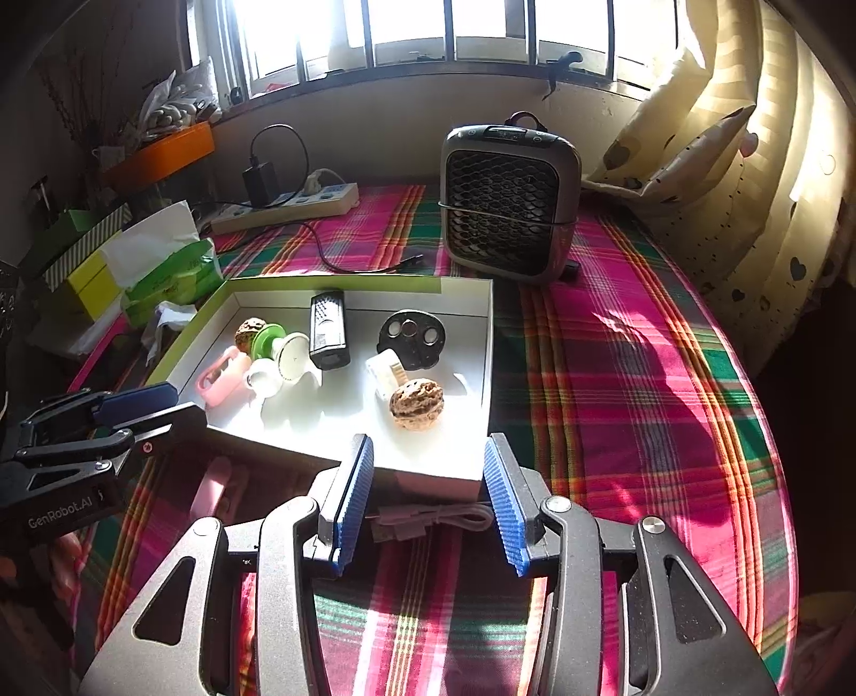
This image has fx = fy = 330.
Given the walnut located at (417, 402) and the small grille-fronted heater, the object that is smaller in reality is the walnut.
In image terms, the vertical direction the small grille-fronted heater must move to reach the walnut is down.
